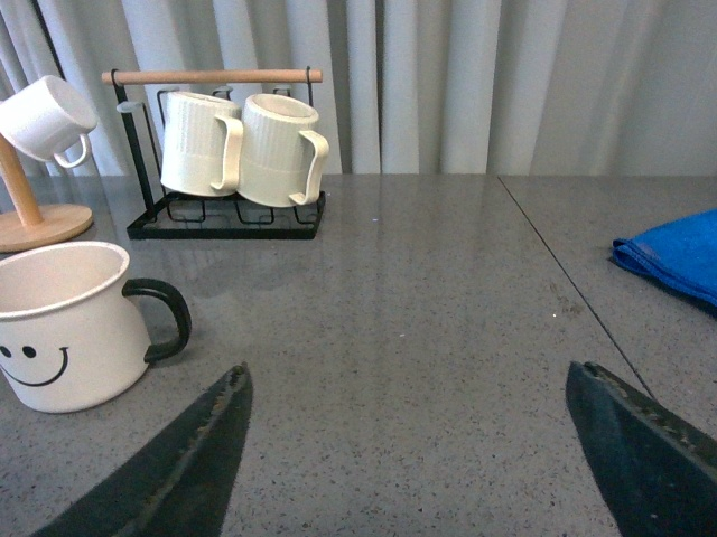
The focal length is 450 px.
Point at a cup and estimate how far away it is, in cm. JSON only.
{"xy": [67, 324], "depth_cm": 25.7}
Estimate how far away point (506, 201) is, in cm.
60.6
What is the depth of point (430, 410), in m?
0.29
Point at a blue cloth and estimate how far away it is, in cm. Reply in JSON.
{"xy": [672, 257], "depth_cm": 41.9}
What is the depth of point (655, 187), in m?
0.66
